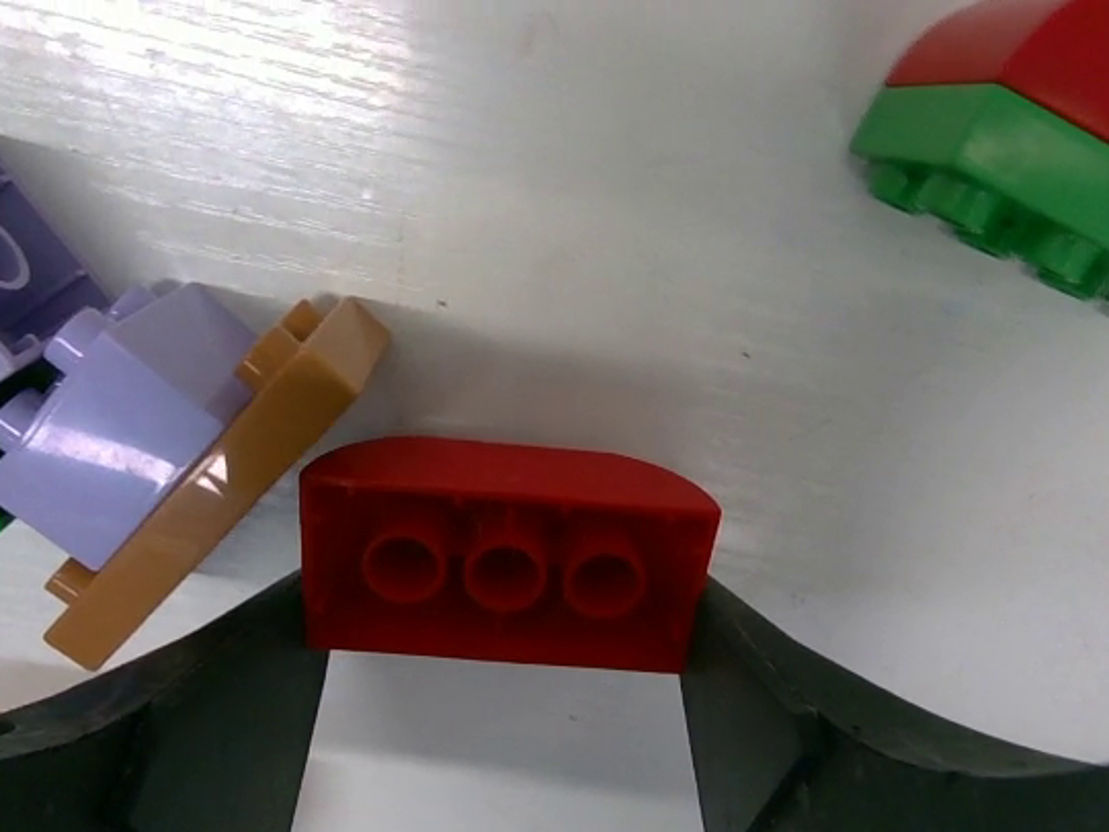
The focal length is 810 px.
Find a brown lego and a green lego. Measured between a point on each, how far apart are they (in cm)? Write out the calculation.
Brown lego: pixel (306, 369), depth ≈ 10.3 cm
Green lego: pixel (1028, 185), depth ≈ 9.6 cm
Offset in the image plane ≈ 9.1 cm
Depth offset = 10.3 - 9.6 = 0.7 cm
Total distance = sqrt(offset in the image plane^2 + depth offset^2) = sqrt(9.1^2 + 0.7^2) = 9.1 cm
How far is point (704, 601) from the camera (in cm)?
12.7
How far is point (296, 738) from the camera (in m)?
0.125
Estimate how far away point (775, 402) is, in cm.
14.0
